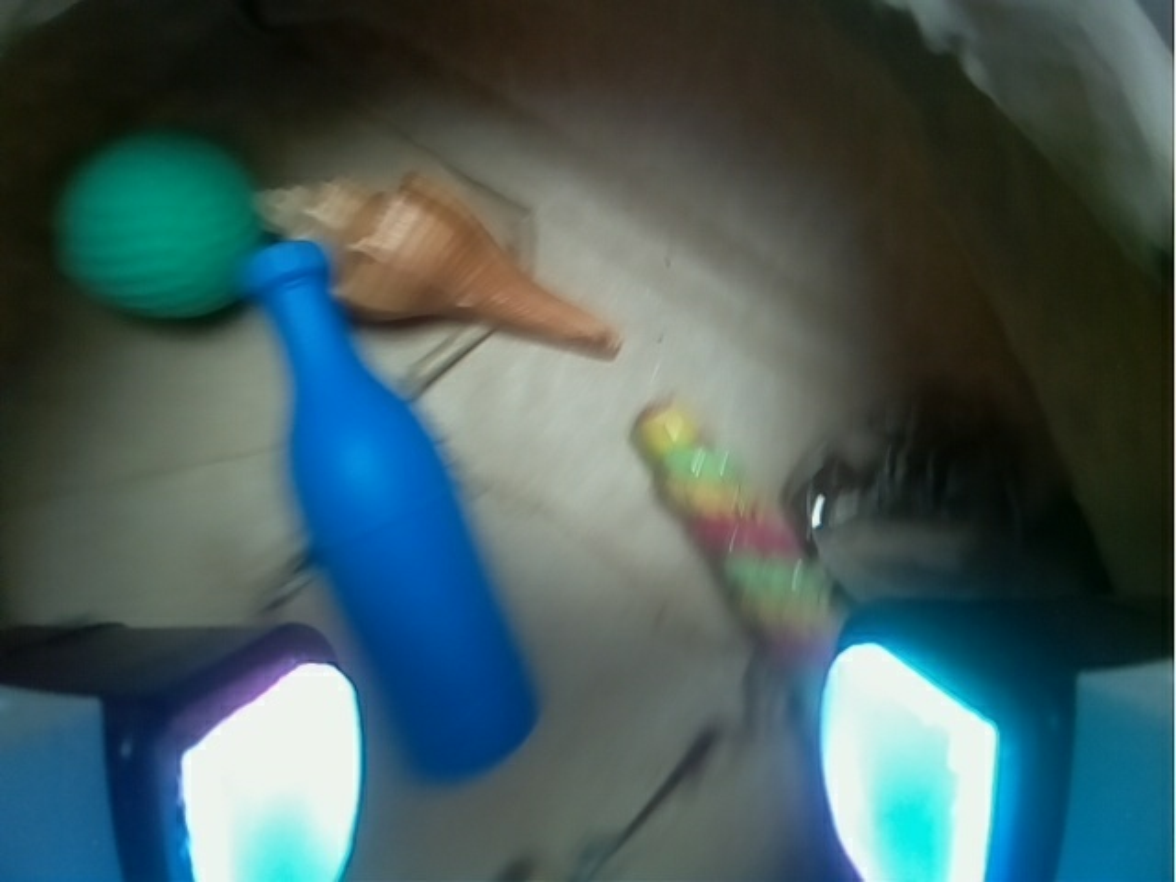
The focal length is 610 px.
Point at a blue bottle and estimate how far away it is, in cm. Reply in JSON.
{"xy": [386, 552], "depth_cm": 11.7}
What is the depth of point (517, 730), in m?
0.129
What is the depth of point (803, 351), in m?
0.152
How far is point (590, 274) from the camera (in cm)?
15.2
